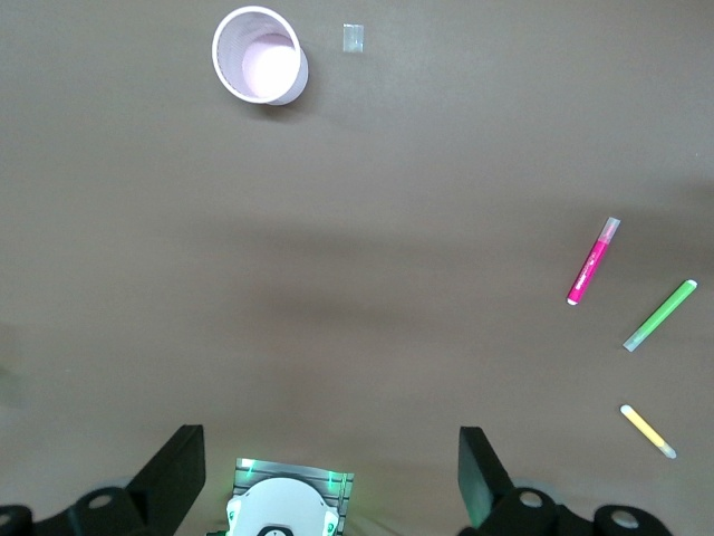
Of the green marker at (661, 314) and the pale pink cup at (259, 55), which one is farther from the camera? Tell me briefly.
The green marker, I'd say.
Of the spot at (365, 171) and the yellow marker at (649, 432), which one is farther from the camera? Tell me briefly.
The yellow marker at (649, 432), I'd say.
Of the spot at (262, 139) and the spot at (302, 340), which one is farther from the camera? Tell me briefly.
The spot at (302, 340), I'd say.
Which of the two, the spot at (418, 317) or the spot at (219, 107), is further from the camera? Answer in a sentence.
That would be the spot at (418, 317).
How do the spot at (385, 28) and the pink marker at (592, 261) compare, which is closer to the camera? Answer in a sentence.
The spot at (385, 28) is closer to the camera.
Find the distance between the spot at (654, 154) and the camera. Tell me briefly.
Close to 22.2 inches.
